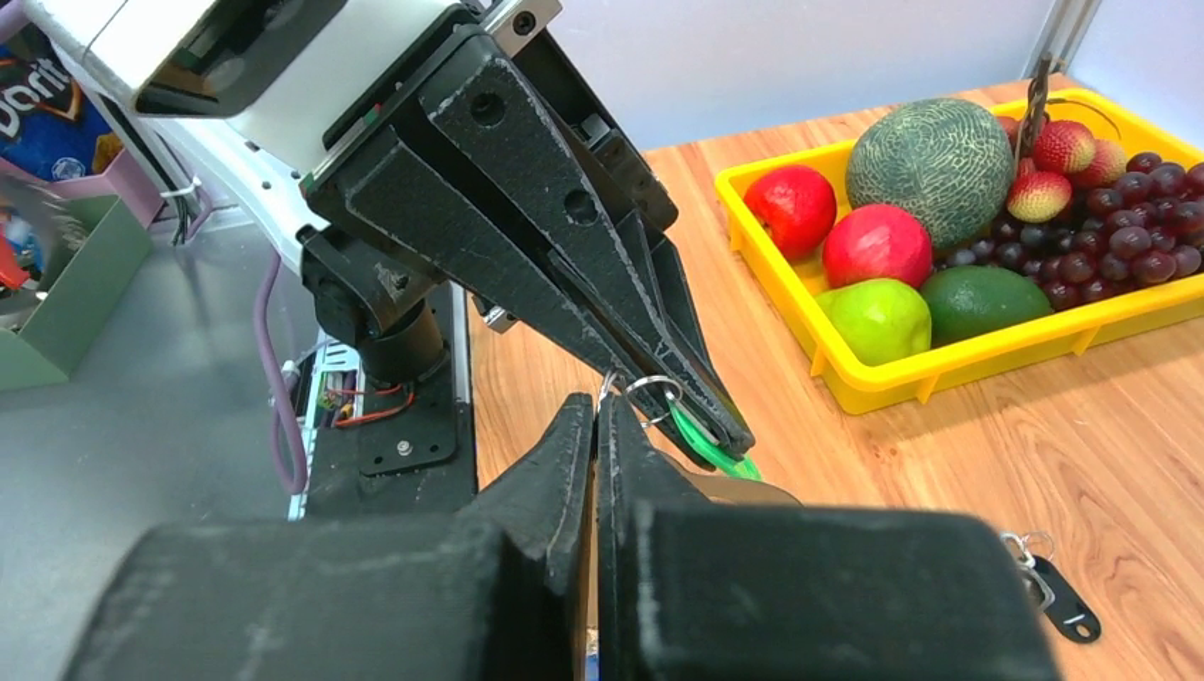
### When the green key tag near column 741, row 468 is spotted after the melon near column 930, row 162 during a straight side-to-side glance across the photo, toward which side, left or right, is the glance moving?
Left.

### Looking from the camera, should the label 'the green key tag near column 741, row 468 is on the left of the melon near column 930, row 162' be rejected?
No.

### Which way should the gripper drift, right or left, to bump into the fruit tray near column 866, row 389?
Right.

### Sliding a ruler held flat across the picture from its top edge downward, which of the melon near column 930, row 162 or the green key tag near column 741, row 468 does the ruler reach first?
The melon.

